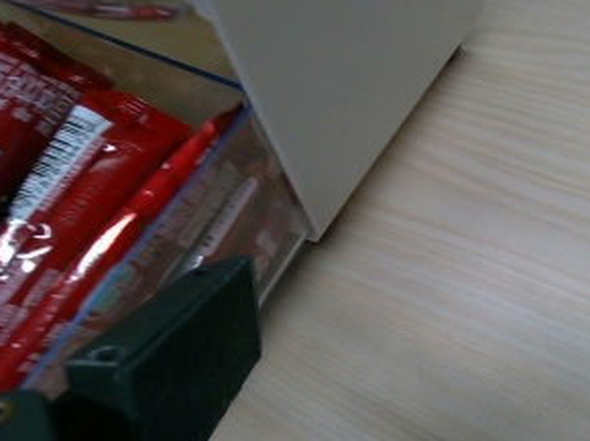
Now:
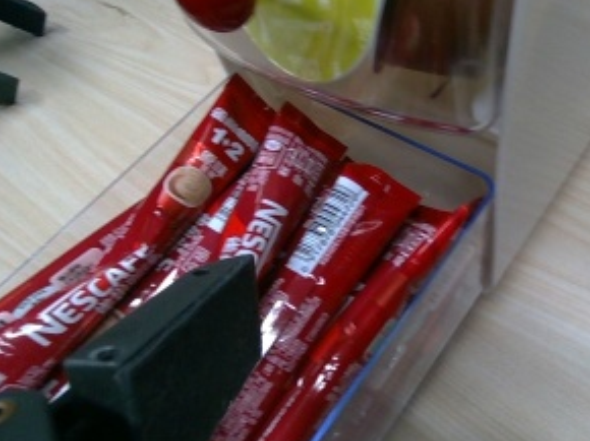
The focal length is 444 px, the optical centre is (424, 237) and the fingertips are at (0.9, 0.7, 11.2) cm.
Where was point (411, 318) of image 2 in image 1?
[161, 263]
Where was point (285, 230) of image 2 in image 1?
[4, 175]
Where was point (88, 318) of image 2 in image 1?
out of view
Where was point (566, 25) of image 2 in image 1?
out of view
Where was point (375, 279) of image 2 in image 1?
[109, 221]
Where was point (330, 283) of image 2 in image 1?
[57, 232]
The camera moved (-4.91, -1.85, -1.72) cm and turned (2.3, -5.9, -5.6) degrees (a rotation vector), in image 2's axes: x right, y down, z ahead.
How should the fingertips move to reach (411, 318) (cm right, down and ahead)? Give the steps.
Match in image 1: (161, 263)
Lens distortion: small
Corrected for the turn = (161, 263) rotated by (-2.3, 5.9, 5.6) degrees = (217, 257)
Parallax in x = 217 - 411 = -194 px
Pixels from centre = 217 - 424 = -207 px
Depth = (focal length * move right - pixels from centre * move ahead) / parallax = (444 * (-4.91) - (-207) * (-1.72)) / (-194) = (-2180.04 - 356.04) / (-194) = -2536.08 / (-194) = 13.1 cm
Right of the camera = (x - centre x) * depth / focal length = (411 - 424) * 13.1 / 444 = -0.4 cm
Down from the camera = (y - centre y) * depth / focal length = (318 - 237) * 13.1 / 444 = 2.4 cm
Offset = (right, down, depth) - fingertips = (-0.4, 2.4, 13.1) - (0.9, 0.7, 11.2) = (-1.3, 1.7, 1.9) cm
If I closed now, would that point be between the fingertips? no
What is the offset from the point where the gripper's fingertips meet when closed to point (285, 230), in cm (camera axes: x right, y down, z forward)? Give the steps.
Match in image 1: (4, 175)
Lens distortion: small
Corrected for the turn = (4, 175) rotated by (-2.3, 5.9, 5.6) degrees = (92, 163)
Parallax in x = 92 - 285 = -193 px
Pixels from centre = 92 - 424 = -332 px
Depth = (focal length * move right - pixels from centre * move ahead) / parallax = (444 * (-4.91) - (-332) * (-1.72)) / (-193) = (-2180.04 - 571.04) / (-193) = -2751.08 / (-193) = 14.3 cm
Right of the camera = (x - centre x) * depth / focal length = (285 - 424) * 14.3 / 444 = -4.5 cm
Down from the camera = (y - centre y) * depth / focal length = (230 - 237) * 14.3 / 444 = -0.2 cm
Offset = (right, down, depth) - fingertips = (-4.5, -0.2, 14.3) - (0.9, 0.7, 11.2) = (-5.4, -0.9, 3.1) cm
If I closed now, would that point be between the fingertips? no
